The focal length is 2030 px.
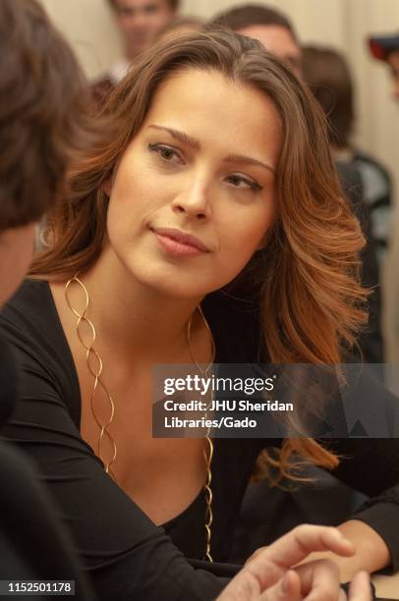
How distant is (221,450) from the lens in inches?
125

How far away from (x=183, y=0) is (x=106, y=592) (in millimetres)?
5914

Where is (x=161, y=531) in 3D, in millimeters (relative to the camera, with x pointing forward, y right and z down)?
(2480, -46, 283)

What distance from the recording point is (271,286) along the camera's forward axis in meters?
3.15

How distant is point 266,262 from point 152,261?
48 centimetres

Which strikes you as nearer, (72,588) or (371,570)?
(72,588)

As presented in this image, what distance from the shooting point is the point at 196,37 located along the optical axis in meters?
2.98

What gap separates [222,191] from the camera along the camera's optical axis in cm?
276

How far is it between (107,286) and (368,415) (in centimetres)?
54

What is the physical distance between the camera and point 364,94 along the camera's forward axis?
27.4 ft

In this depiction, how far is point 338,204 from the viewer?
120 inches

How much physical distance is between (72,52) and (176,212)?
2.82 feet

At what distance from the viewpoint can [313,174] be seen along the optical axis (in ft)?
9.70

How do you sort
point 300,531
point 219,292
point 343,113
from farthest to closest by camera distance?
point 343,113, point 219,292, point 300,531

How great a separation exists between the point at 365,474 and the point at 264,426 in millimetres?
182

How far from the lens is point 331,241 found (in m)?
3.01

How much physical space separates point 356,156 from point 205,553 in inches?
170

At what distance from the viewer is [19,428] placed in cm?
249

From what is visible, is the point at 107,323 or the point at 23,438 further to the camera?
the point at 107,323

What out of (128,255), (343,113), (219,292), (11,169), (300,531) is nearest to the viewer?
(11,169)

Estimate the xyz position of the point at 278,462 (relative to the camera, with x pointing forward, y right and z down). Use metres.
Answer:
(3.35, 0.13, 0.27)

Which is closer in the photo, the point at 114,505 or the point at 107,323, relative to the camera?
the point at 114,505

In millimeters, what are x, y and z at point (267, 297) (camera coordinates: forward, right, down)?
(3172, 107, -5)
